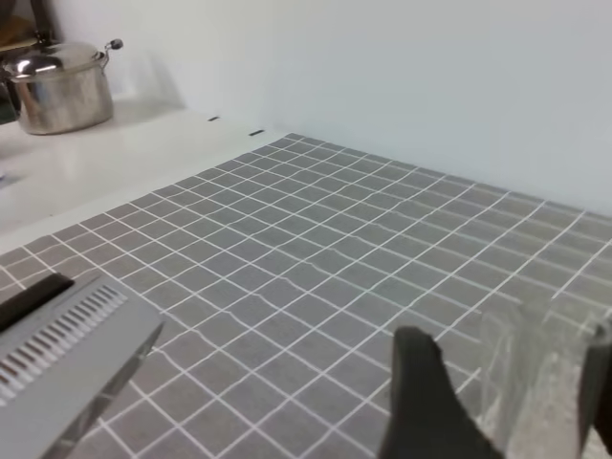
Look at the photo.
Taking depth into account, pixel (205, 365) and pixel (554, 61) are 49.9 cm apart.
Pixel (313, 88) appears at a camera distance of 94.5 cm.
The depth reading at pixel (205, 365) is 50.7 cm.
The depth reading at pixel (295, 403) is 46.0 cm.
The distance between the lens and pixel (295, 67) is 95.4 cm.
